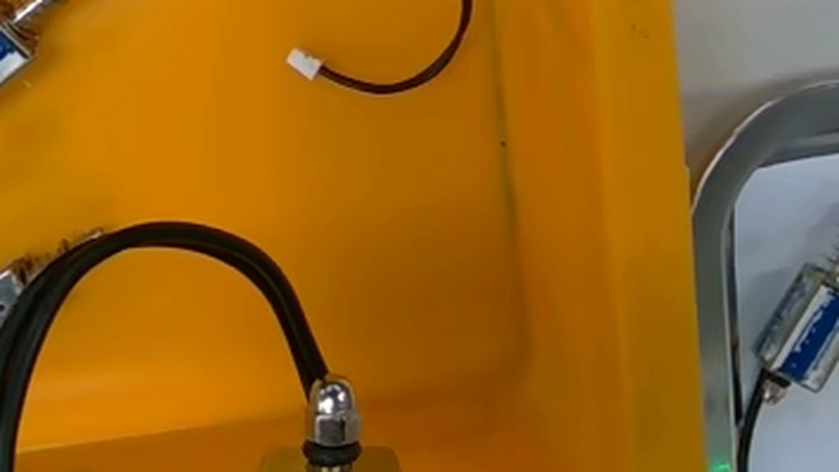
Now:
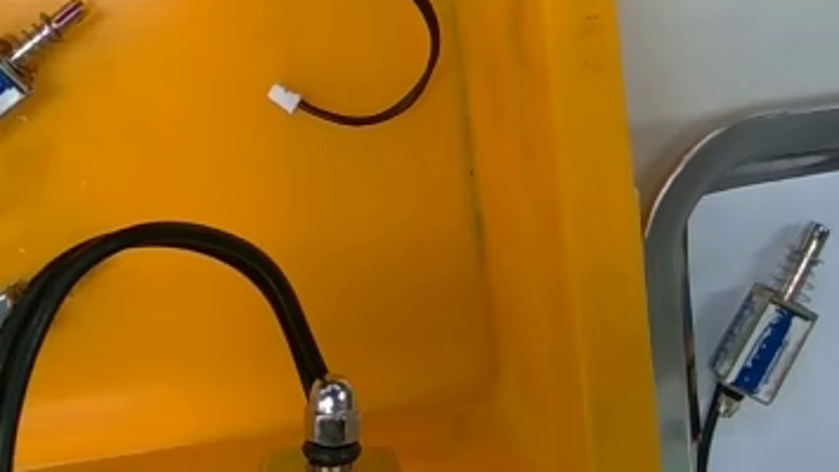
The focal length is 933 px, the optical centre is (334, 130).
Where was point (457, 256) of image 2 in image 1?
[487, 232]
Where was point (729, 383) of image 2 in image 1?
[775, 369]
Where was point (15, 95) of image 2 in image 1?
[17, 60]
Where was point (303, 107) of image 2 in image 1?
[324, 73]
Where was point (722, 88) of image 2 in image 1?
[775, 54]
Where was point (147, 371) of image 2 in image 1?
[160, 350]
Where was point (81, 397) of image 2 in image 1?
[91, 376]
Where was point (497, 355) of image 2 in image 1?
[528, 336]
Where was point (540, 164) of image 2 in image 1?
[580, 137]
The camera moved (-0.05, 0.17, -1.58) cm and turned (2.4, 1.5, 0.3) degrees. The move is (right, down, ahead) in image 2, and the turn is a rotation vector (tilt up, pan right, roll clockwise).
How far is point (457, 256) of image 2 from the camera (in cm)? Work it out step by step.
Same point in image 1: (487, 232)
Lens distortion: small
Without the rotation = (487, 232) rotated by (-2.4, -1.5, -0.3) degrees = (463, 271)
Parallax in y = 271 − 256 = 15 px
Pixels from centre = 271 − 130 = 141 px
Depth = (focal length × move down − pixels from centre × move ahead) / parallax = (933 × 0.17 − 141 × (-1.58)) / 15 = (158.61 − (-222.78)) / 15 = 381.39 / 15 = 25.4 cm
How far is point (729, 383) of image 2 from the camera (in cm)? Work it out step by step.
Same point in image 1: (775, 369)
Lens distortion: small
Without the rotation = (775, 369) rotated by (-2.4, -1.5, -0.3) degrees = (752, 406)
Parallax in x = 752 − 729 = 23 px
Pixels from centre = 752 − 334 = 418 px
Depth = (focal length × move right − pixels from centre × move ahead) / parallax = (933 × (-0.05) − 418 × (-1.58)) / 23 = (-46.65 − (-660.44)) / 23 = 613.79 / 23 = 26.7 cm
